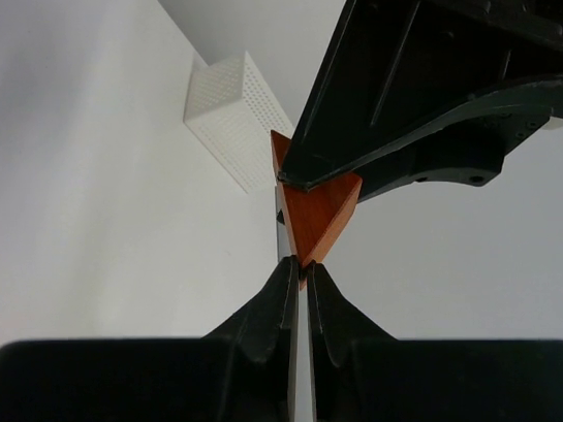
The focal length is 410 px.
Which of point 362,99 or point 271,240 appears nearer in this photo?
point 362,99

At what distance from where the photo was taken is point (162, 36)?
2.046 feet

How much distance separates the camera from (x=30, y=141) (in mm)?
364

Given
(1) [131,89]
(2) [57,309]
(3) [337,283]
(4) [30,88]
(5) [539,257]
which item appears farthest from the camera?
(3) [337,283]

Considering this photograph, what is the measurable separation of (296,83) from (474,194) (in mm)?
448

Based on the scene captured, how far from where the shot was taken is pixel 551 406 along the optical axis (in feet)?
0.094

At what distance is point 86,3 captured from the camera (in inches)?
18.97

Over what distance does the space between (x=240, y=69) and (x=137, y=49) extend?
0.151 metres

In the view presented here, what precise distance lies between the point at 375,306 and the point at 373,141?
2.161 ft

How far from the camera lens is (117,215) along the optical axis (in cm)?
43.5

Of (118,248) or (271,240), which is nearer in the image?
(118,248)

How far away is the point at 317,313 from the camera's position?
0.307 ft

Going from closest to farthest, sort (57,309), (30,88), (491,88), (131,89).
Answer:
1. (491,88)
2. (57,309)
3. (30,88)
4. (131,89)

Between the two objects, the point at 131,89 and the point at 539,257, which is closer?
the point at 131,89

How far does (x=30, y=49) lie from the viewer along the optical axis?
1.286ft

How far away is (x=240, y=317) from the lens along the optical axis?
0.094 m

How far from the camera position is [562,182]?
0.701 m

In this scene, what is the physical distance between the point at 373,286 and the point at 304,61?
0.490 meters

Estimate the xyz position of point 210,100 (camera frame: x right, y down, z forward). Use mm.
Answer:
(-106, -165, 618)

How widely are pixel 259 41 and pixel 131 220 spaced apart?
525 millimetres

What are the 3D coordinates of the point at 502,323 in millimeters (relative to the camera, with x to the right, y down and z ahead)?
(367, 187, 646)

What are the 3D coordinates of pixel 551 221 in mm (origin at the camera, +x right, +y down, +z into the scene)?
(475, 18, 682)

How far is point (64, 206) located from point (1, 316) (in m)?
0.110
